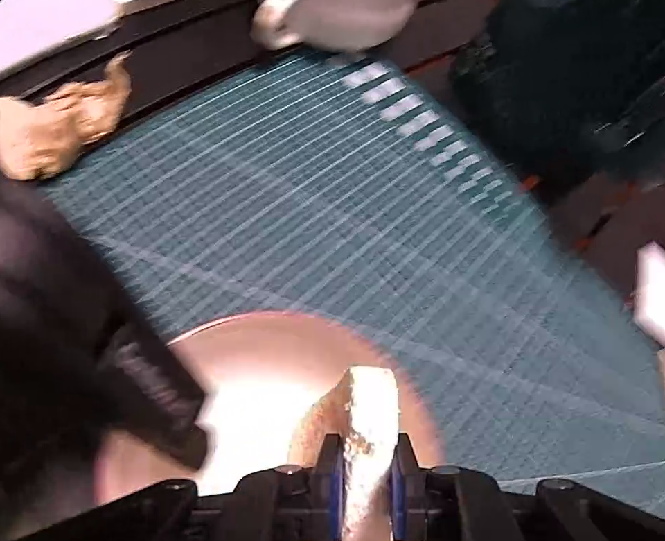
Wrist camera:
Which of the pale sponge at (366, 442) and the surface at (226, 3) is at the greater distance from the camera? the surface at (226, 3)
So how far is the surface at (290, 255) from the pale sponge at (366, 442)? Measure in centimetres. 15.9 centimetres
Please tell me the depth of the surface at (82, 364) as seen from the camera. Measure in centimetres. 8.4 centimetres
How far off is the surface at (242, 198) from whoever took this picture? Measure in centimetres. 27.3 centimetres
